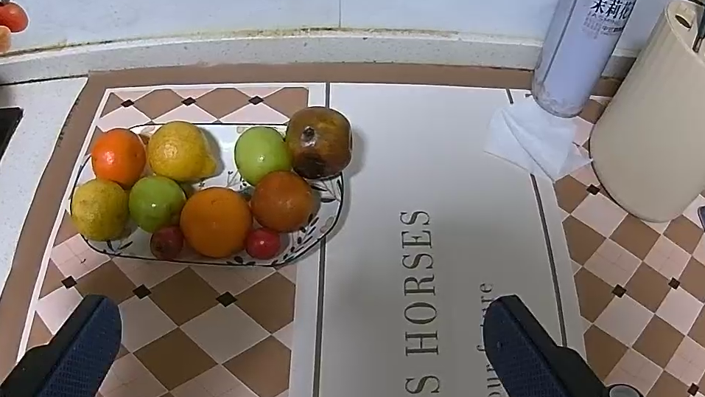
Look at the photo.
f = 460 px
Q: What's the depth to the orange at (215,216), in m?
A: 0.381 m.
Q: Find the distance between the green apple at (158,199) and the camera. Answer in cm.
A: Looks like 39.7 cm.
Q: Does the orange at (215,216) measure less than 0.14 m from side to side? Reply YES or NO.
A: YES.
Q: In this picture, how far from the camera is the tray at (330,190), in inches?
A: I'd estimate 17.0 in.
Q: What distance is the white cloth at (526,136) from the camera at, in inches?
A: 18.2 in from the camera.
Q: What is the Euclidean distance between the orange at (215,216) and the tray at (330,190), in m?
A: Straight line: 0.115 m.
